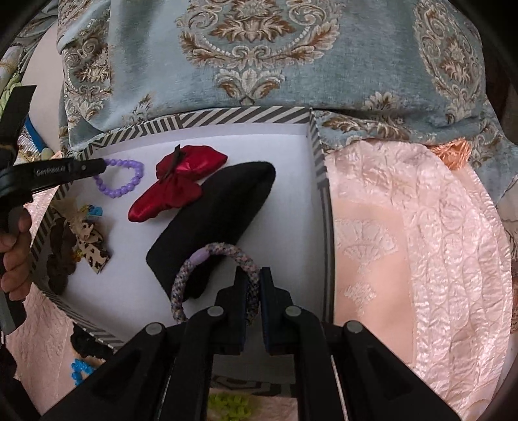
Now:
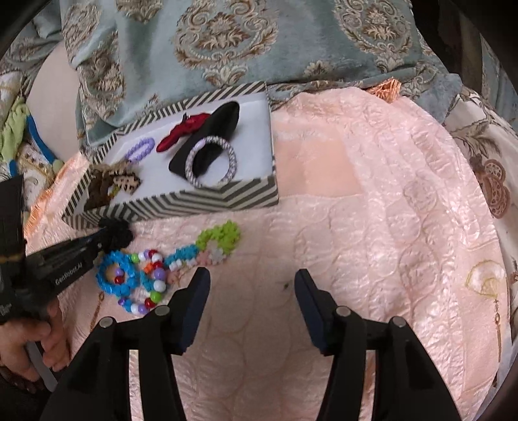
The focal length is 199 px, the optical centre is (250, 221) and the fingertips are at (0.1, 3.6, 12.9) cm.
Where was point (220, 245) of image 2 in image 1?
[222, 410]
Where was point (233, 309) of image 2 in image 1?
out of view
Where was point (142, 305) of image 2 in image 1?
out of view
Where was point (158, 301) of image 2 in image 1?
out of view
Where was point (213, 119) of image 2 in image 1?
[222, 191]
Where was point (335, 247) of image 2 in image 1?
out of view
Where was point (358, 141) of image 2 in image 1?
[425, 250]
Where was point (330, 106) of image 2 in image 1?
[403, 183]
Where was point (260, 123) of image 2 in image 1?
[298, 188]
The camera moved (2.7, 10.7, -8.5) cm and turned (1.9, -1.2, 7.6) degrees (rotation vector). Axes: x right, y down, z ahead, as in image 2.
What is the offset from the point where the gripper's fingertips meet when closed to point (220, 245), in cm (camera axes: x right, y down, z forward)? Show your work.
Same point in image 1: (222, 410)
Lens distortion: too large to triangulate
Depth by eye ≈ 15.8 cm
Right of the camera = (x - centre x) * depth / focal length = (220 - 250) * 15.8 / 199 = -2.4 cm
Down from the camera = (y - centre y) * depth / focal length = (245 - 221) * 15.8 / 199 = 1.9 cm
Offset = (right, down, depth) - fingertips = (-2.4, 1.9, 15.8) - (0.1, 3.6, 12.9) = (-2.5, -1.7, 2.9) cm
If I closed now, would that point be between the fingertips? no
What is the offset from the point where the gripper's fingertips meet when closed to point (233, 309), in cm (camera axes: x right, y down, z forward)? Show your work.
Same point in image 1: out of view, so can't triangulate
Depth by eye ≈ 12.6 cm
Right of the camera ≈ -1.2 cm
Down from the camera ≈ 6.0 cm
Offset = (right, down, depth) - fingertips = (-1.2, 6.0, 12.6) - (0.1, 3.6, 12.9) = (-1.3, 2.4, -0.3) cm
If I closed now, would that point be between the fingertips? no
